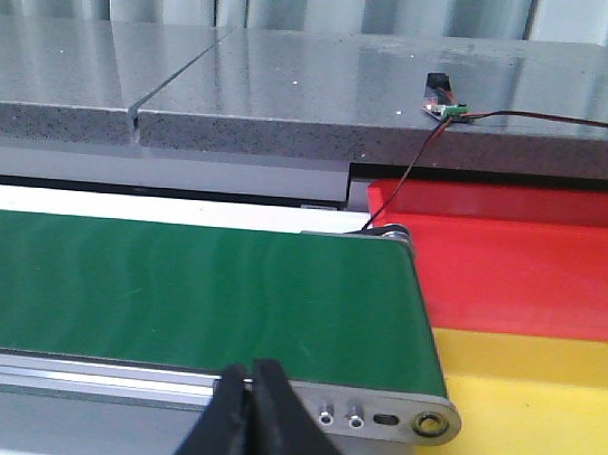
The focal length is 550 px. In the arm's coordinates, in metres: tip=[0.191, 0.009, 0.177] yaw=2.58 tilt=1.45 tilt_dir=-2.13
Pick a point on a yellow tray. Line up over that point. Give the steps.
Yellow tray: pixel (517, 446)
Where the gripper would land: below the image
Gap right in the image ≈ 0.149 m
Gap up in the image ≈ 0.142 m
Image right, in the arm's axes = (cos(yaw), sin(yaw)) = (cos(2.58), sin(2.58)) = (-0.846, 0.533)
Image up, in the arm's axes = (-sin(yaw), cos(yaw)) = (-0.533, -0.846)
Move = gap right × image right + gap up × image up = 0.149 × (-0.846, 0.533) + 0.142 × (-0.533, -0.846) = (-0.202, -0.041) m
Target = tip + move = (0.191, 0.009) + (-0.202, -0.041) = (-0.011, -0.032) m
Length of the move = √((-0.202)² + (-0.041)²) = 0.206 m
Lined up to begin with (within 0.02 m)? 0.206 ≥ 0.02, so no
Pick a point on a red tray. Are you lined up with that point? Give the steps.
Red tray: pixel (502, 262)
Where the gripper would land: below the image
Gap right in the image ≈ 0.223 m
Gap up in the image ≈ 0.350 m
Image right, in the arm's axes = (cos(yaw), sin(yaw)) = (cos(2.58), sin(2.58)) = (-0.846, 0.533)
Image up, in the arm's axes = (-sin(yaw), cos(yaw)) = (-0.533, -0.846)
Move = gap right × image right + gap up × image up = 0.223 × (-0.846, 0.533) + 0.350 × (-0.533, -0.846) = (-0.375, -0.177) m
Target = tip + move = (0.191, 0.009) + (-0.375, -0.177) = (-0.184, -0.168) m
Length of the move = √((-0.375)² + (-0.177)²) = 0.415 m
Lined up (within 0.02 m)? 0.415 ≥ 0.02, so no
